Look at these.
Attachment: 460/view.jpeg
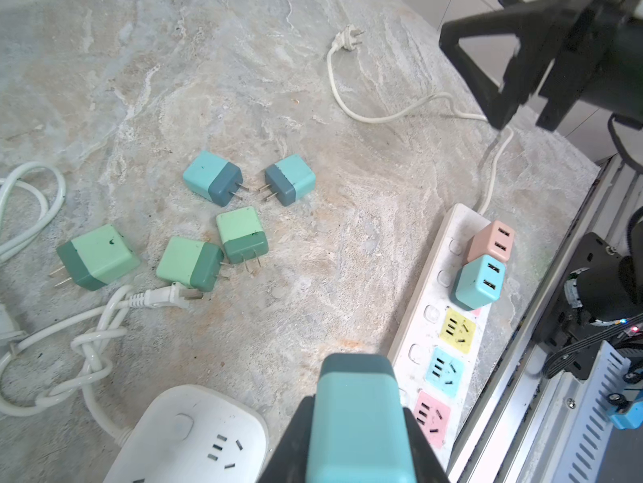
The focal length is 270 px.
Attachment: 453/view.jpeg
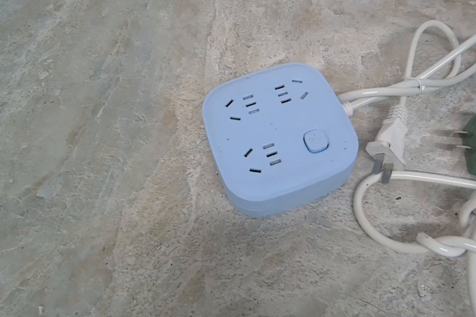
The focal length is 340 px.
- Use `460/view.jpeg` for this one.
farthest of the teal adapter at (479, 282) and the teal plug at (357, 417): teal adapter
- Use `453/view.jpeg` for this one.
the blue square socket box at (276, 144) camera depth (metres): 0.229
